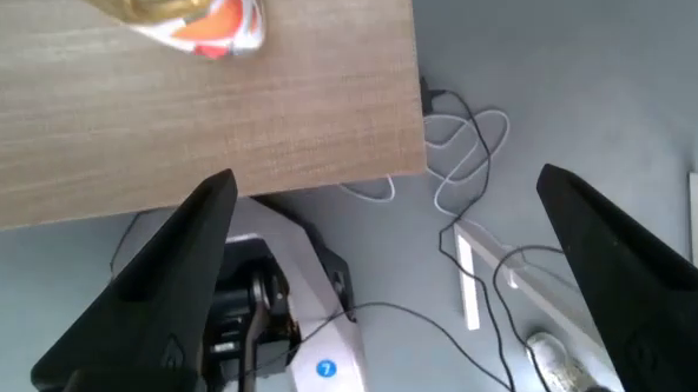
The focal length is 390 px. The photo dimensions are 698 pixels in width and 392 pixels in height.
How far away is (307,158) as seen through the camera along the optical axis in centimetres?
30.2

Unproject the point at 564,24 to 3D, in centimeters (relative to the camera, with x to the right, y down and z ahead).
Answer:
(56.3, -45.1, 99.8)

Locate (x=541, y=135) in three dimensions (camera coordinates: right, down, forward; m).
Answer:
(0.531, -0.166, 1.051)

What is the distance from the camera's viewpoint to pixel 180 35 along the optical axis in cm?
18.3

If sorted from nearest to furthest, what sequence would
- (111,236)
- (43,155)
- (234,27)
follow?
(234,27), (43,155), (111,236)

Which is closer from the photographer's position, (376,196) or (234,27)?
(234,27)

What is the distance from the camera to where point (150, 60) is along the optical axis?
283 mm

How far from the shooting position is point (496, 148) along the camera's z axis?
41.28 inches

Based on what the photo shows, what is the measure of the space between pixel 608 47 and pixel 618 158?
30.6cm

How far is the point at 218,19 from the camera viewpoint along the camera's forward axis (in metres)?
0.18

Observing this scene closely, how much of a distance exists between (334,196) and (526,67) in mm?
616

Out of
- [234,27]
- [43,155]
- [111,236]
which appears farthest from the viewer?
[111,236]

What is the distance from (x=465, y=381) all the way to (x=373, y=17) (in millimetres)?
1188

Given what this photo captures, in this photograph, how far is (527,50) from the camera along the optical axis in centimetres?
100.6

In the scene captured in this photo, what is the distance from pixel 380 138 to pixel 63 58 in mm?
239

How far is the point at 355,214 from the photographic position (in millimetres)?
1067

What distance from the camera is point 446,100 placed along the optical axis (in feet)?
3.34

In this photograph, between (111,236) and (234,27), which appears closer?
(234,27)

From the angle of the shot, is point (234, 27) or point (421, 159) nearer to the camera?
point (234, 27)

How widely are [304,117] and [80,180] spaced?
18.1 cm

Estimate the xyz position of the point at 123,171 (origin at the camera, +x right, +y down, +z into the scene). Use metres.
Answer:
(-0.175, -0.019, 0.299)

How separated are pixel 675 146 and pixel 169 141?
52.59 inches

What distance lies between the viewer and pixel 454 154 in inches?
41.11
